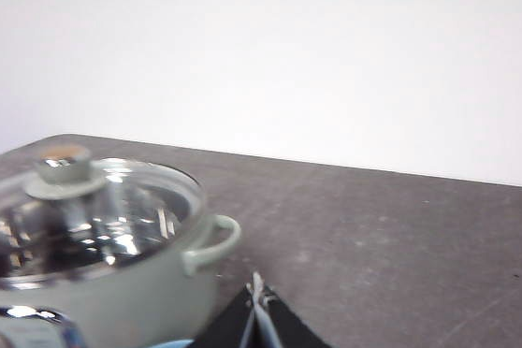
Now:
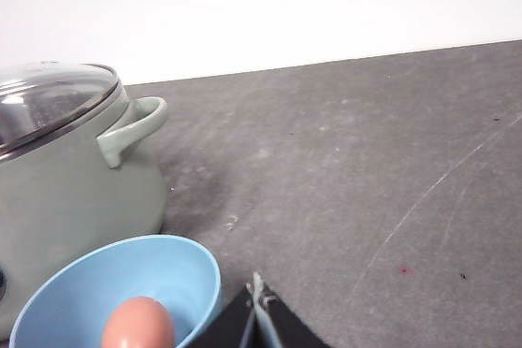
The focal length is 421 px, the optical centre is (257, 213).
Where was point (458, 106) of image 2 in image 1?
[484, 251]
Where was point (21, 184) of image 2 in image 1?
[120, 287]
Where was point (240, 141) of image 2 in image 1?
[284, 238]
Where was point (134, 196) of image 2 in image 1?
[196, 297]
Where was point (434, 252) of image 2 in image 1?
out of view
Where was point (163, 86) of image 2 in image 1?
[220, 157]
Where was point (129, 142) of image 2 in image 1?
[207, 262]
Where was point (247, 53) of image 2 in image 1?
[301, 146]
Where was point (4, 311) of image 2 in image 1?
out of view
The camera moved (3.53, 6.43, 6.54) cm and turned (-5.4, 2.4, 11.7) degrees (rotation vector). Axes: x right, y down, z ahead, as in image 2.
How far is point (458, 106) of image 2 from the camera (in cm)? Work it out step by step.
In image 1: (484, 251)
Lens distortion: small
With the camera's turn undone = (484, 251) rotated by (5.4, -2.4, -11.7) degrees = (461, 167)
Parallax in y = 167 - 106 = 61 px
Pixels from centre = 167 - 213 = -46 px
Depth = (focal length * move down - pixels from centre * move ahead) / parallax = (421 * 6.43 - (-46) * 6.54) / 61 = (2707.03 - (-300.84)) / 61 = 3007.87 / 61 = 49.3 cm
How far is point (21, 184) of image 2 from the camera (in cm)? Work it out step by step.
In image 1: (120, 287)
Lens distortion: small
With the camera's turn undone = (120, 287) rotated by (5.4, -2.4, -11.7) degrees = (116, 276)
Parallax in x = 116 - 21 = 95 px
Pixels from centre = 116 - 257 = -141 px
Depth = (focal length * move right - pixels from centre * move ahead) / parallax = (421 * 3.53 - (-141) * 6.54) / 95 = (1486.13 - (-922.14)) / 95 = 2408.27 / 95 = 25.4 cm
